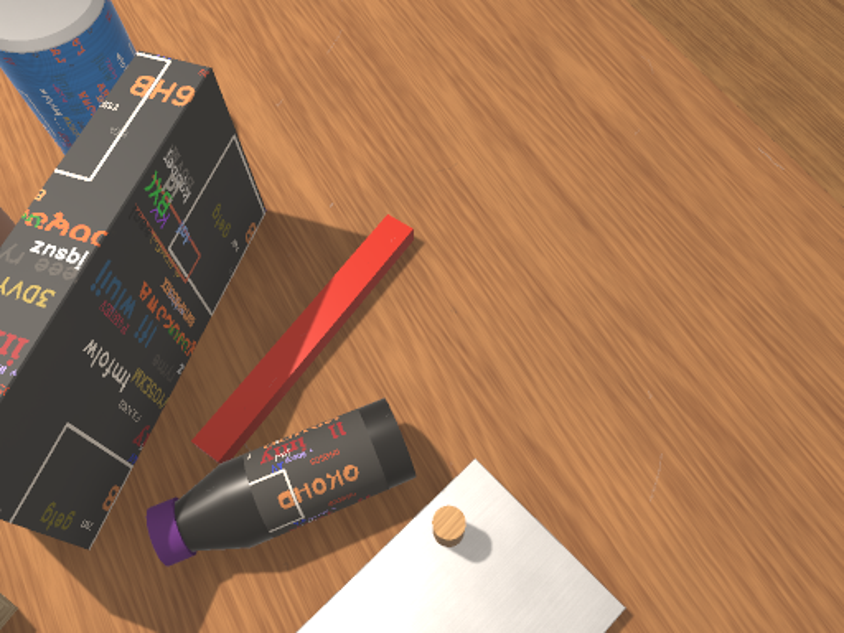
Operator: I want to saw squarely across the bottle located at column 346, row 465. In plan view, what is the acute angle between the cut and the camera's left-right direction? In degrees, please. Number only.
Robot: 70
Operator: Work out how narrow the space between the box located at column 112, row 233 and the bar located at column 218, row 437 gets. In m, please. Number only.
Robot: 0.029
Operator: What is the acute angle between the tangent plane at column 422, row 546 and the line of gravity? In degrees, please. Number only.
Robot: 90
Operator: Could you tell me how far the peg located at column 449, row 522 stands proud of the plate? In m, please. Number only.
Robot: 0.022
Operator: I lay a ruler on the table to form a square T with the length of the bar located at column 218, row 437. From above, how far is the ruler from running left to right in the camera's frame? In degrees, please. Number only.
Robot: 38
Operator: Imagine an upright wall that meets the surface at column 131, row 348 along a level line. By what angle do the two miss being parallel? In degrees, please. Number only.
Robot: 0
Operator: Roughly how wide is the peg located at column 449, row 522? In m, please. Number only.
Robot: 0.016
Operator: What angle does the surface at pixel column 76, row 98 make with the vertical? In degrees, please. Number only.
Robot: 0
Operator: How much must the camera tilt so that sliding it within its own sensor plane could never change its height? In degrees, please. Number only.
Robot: 27
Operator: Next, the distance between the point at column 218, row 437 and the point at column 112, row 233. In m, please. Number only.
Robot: 0.125
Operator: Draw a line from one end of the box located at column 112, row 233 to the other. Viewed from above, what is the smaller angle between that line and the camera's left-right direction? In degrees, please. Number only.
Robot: 71
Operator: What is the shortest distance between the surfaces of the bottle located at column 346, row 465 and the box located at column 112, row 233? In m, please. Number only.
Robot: 0.031
